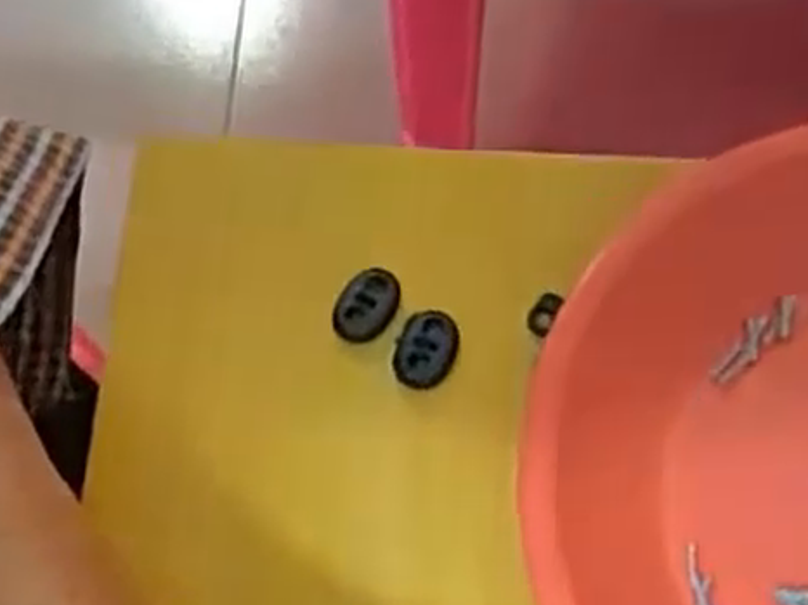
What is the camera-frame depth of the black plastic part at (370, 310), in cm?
35.6
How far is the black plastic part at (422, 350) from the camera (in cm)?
34.9
